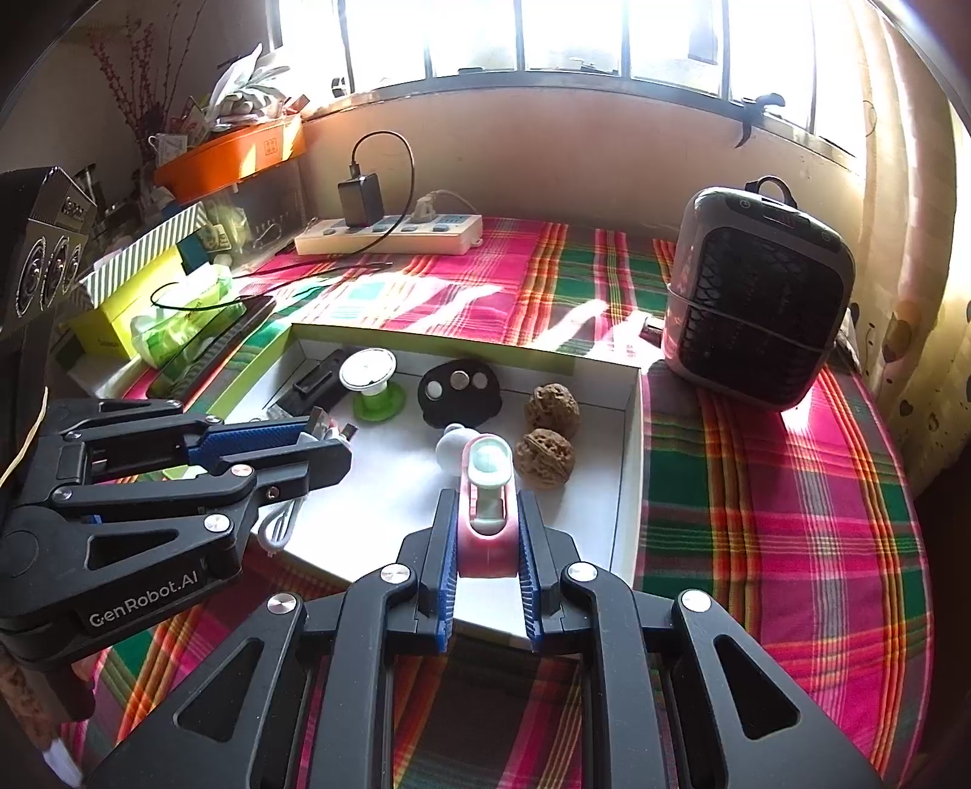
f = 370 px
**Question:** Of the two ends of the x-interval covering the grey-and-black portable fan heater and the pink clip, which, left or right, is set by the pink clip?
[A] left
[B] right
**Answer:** [A]

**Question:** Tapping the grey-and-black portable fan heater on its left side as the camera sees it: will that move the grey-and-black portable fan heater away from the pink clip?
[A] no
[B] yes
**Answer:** [B]

